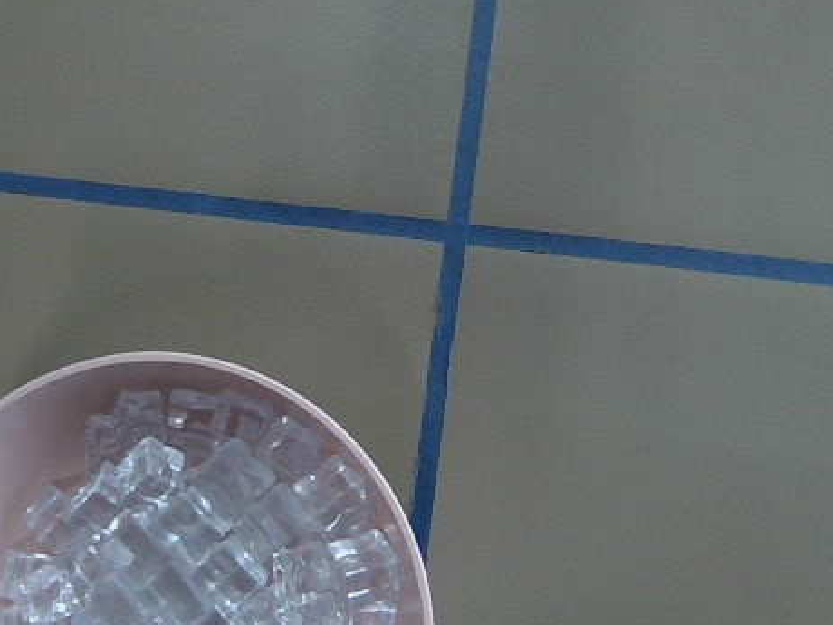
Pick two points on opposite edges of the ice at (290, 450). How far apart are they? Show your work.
Physical size ~ 2.4 cm
Edge pixels: (265, 431), (312, 468)
Apparent size = sqrt((312 - 265)**2 + (468 - 431)**2) = 60 px
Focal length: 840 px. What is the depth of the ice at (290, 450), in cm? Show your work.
Distance from the camera = focal length * physical size / apparent size = 840 * 2.4 / 60 = 33.6 cm
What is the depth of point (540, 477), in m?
0.386
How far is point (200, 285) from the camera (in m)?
0.403
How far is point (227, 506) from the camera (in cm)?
33.6
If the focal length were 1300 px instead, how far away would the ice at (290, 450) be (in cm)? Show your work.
Distance from the camera = focal length * physical size / apparent size = 1300 * 2.4 / 60 = 52.0 cm
